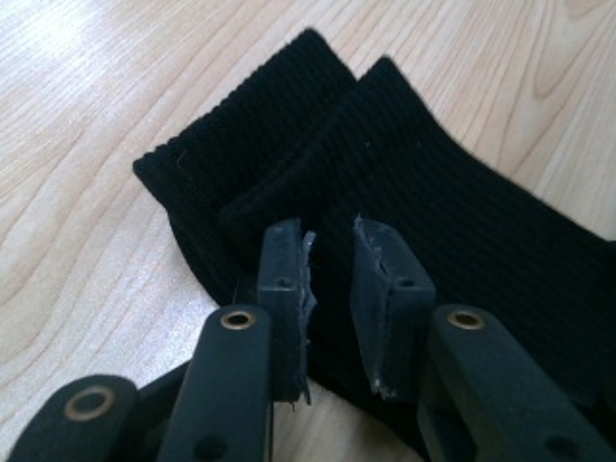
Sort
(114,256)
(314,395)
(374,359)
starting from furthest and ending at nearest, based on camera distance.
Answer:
(114,256) > (314,395) > (374,359)

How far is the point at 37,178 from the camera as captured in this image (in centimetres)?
12.9

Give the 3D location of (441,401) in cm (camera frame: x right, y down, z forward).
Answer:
(2.1, 2.7, 6.8)

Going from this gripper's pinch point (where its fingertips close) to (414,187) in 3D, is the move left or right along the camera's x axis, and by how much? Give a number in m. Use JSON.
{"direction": "right", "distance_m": 0.025}

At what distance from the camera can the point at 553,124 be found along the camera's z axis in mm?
165

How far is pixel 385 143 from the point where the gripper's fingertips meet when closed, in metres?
0.035

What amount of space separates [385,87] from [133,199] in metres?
0.083

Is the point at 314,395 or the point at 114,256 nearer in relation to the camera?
the point at 314,395

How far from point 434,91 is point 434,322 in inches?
4.82

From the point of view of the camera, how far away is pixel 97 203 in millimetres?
128

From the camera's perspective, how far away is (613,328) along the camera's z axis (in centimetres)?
10.5

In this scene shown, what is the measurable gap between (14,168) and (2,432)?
0.263ft

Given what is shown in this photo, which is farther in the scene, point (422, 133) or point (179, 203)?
point (422, 133)

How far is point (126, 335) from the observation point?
0.365 feet

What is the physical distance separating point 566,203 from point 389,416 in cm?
10.3

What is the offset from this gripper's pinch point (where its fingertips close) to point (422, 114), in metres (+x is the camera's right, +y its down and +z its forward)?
(0.029, -0.040, 0.009)

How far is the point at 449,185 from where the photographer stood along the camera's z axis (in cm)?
12.0

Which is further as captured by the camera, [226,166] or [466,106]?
[466,106]

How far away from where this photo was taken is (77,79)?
14.9 centimetres

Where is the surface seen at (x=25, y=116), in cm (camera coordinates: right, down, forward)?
(-9.9, -4.0, 13.9)

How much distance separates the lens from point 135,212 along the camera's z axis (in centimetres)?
12.8

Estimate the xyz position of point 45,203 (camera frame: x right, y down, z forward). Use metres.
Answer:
(-0.083, -0.009, 0.126)

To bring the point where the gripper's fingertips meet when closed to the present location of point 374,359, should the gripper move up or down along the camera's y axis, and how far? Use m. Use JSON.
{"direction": "down", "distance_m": 0.017}

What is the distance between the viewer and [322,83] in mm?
109

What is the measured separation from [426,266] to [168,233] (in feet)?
0.248

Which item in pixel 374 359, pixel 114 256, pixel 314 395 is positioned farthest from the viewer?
pixel 114 256

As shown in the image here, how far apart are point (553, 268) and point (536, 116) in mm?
81
